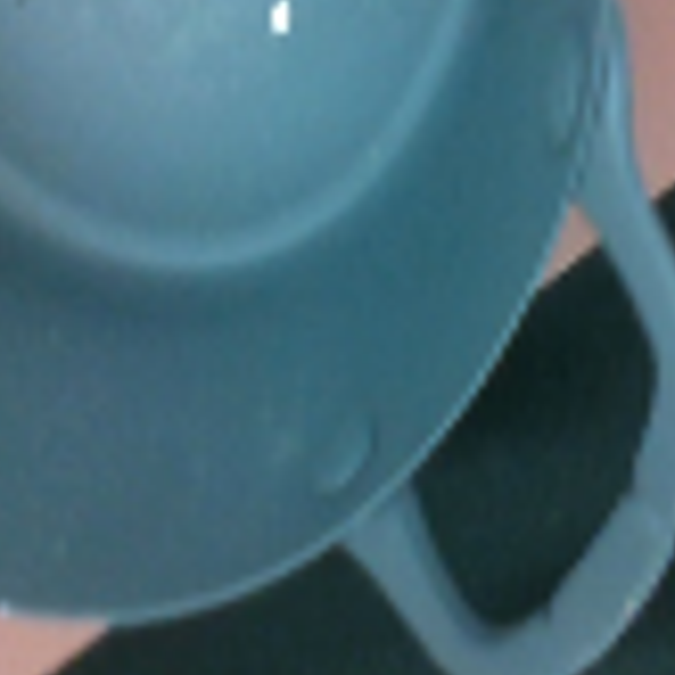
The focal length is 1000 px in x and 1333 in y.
The spot at pixel (358,160) is at a depth of 166 millimetres.
Taking depth into account, the spot at pixel (629,242) and the spot at pixel (144,12) are 92 millimetres apart.
Between the spot at pixel (629,193) and the spot at pixel (144,12), the object deeper in the scene is the spot at pixel (144,12).
The spot at pixel (391,547) appears at a camera distance of 122 millimetres.
The spot at pixel (37,242) and the spot at pixel (670,374) differ in depth, and the closer of them is the spot at pixel (670,374).
The camera sees the spot at pixel (629,242) at a depth of 109 millimetres.
